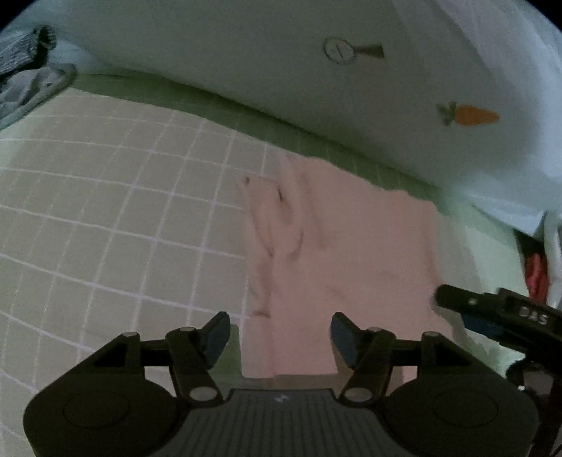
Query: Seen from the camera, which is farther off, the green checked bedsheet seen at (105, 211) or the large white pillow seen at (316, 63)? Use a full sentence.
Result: Checking the green checked bedsheet seen at (105, 211) against the large white pillow seen at (316, 63), the farther from the camera turns out to be the large white pillow.
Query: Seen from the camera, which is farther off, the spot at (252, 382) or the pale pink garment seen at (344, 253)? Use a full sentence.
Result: Checking the spot at (252, 382) against the pale pink garment seen at (344, 253), the farther from the camera turns out to be the pale pink garment seen at (344, 253).
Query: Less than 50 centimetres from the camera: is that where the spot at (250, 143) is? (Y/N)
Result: Y
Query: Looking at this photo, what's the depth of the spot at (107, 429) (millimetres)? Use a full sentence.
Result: Measured from the camera, the spot at (107, 429) is 37 millimetres away.
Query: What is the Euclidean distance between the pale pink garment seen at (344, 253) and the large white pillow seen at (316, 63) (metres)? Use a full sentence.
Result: In the real scene, the pale pink garment seen at (344, 253) and the large white pillow seen at (316, 63) are separated by 0.162 metres, point to point.
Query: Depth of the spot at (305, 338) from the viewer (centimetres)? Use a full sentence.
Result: The depth of the spot at (305, 338) is 15.7 centimetres.
